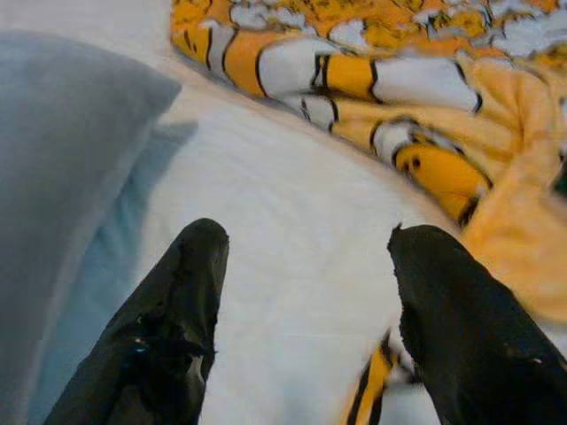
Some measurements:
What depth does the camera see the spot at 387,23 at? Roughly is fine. Roughly 65 cm from the viewpoint.
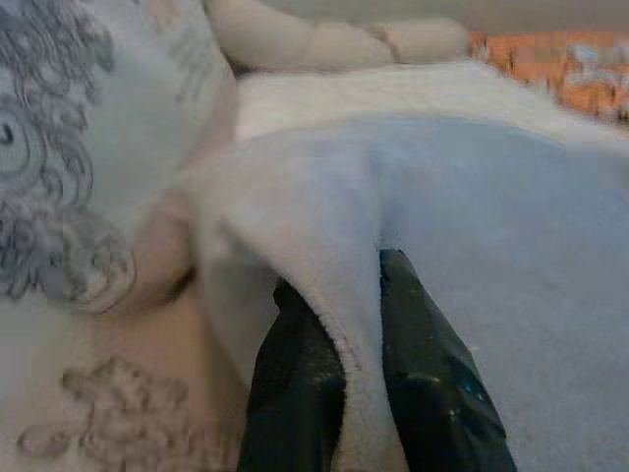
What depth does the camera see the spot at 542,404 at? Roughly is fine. Roughly 8 cm from the viewpoint.
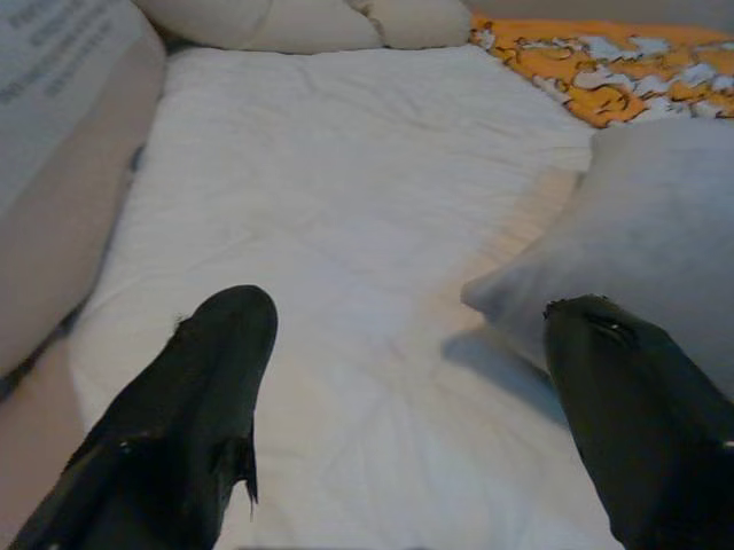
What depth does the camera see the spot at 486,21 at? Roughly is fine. Roughly 117 cm from the viewpoint.
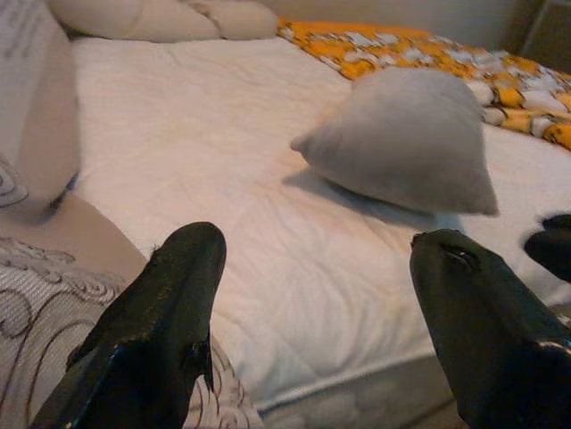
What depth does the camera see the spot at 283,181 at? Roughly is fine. Roughly 56 cm from the viewpoint.
